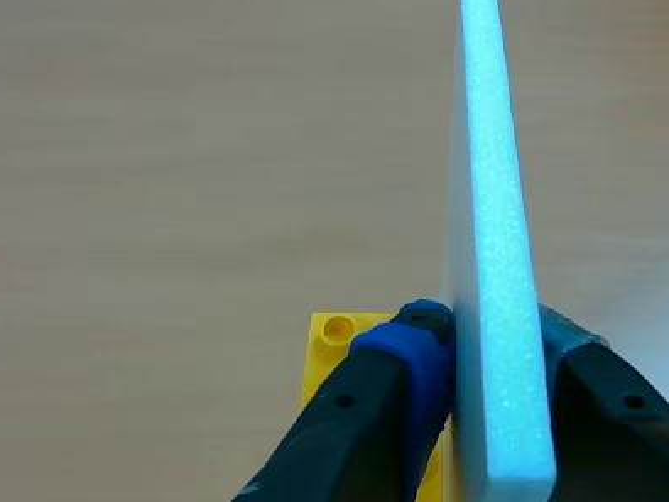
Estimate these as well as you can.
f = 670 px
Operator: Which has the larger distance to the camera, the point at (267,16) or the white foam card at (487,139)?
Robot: point at (267,16)
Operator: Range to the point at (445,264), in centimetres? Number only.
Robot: 29.4
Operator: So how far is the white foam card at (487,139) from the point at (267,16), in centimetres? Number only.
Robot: 37.0
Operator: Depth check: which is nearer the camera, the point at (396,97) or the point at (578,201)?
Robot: point at (578,201)
